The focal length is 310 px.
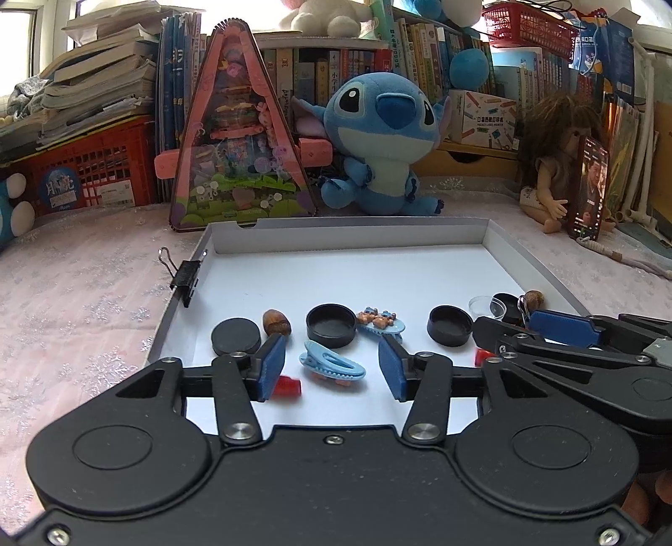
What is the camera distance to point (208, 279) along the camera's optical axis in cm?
25.6

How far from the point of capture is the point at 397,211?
386mm

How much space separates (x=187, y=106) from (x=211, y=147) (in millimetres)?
121

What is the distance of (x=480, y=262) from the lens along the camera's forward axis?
0.299 metres

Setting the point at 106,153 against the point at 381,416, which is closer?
the point at 381,416

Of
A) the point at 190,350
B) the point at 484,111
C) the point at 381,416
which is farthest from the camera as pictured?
the point at 484,111

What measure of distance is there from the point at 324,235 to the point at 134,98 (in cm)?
32.3

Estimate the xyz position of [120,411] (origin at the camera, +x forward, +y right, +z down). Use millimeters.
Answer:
(56, -52, 35)

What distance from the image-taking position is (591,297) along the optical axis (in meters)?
0.254

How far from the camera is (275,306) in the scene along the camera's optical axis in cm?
23.4

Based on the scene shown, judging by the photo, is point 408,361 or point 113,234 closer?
point 408,361

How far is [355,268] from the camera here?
284 millimetres

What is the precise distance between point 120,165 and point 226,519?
49.0cm

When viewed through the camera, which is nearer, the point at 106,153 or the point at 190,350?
the point at 190,350

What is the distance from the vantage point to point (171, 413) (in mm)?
60

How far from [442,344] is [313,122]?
317mm

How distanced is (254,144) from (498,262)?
0.985ft

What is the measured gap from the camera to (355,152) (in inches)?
14.22

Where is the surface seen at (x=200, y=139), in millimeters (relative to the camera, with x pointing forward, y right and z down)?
(313, -151, -142)

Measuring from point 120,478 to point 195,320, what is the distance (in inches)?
7.15

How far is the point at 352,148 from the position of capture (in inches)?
14.13

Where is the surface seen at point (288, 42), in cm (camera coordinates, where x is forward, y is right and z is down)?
(37.1, -6.7, -32.5)

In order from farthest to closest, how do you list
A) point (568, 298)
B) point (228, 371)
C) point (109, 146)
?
1. point (109, 146)
2. point (568, 298)
3. point (228, 371)
